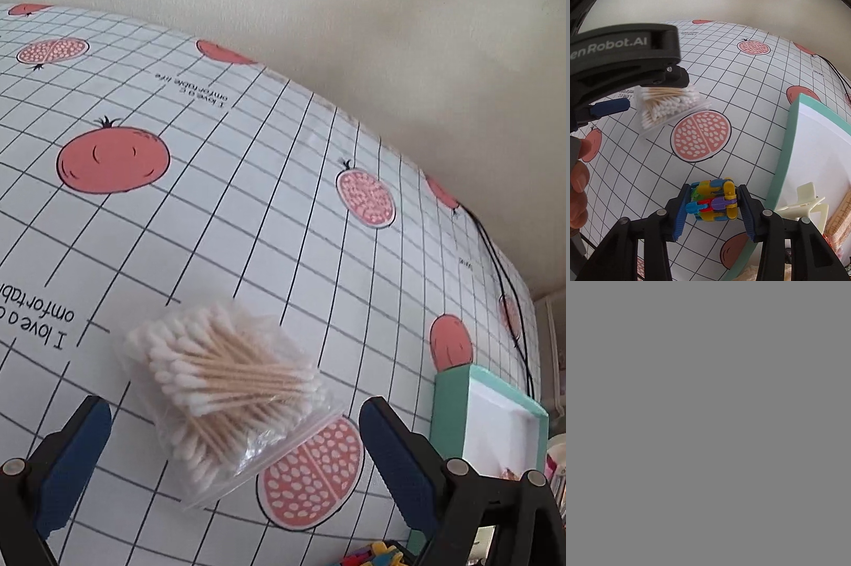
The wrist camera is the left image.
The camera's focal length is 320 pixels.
* **estimated depth of the white cloth @ (235,223):** 8.4 inches.
* **the spot at (103,227) range from camera:** 6.6 inches.
* **the spot at (83,384) or the spot at (357,412) nearer camera:** The spot at (83,384).
* **distance from camera to the spot at (114,83):** 8.7 inches.
* **farther one between the spot at (213,91) and the spot at (85,369):** The spot at (213,91).
